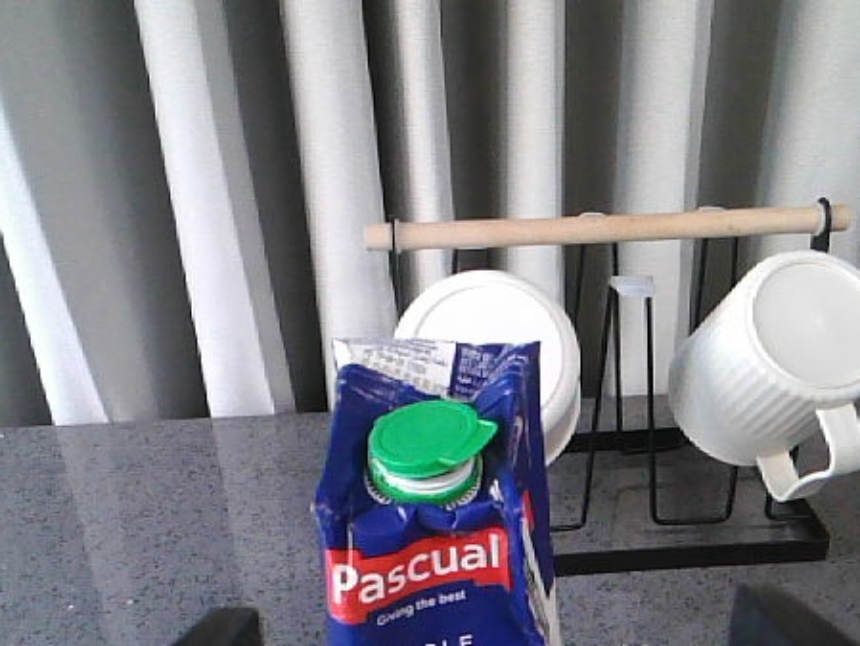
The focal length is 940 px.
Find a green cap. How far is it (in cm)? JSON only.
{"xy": [428, 439], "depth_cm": 24.5}
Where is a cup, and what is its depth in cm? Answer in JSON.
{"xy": [797, 344], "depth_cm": 42.2}
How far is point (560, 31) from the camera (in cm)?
55.8
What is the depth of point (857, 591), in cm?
48.9
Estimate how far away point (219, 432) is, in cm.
64.2
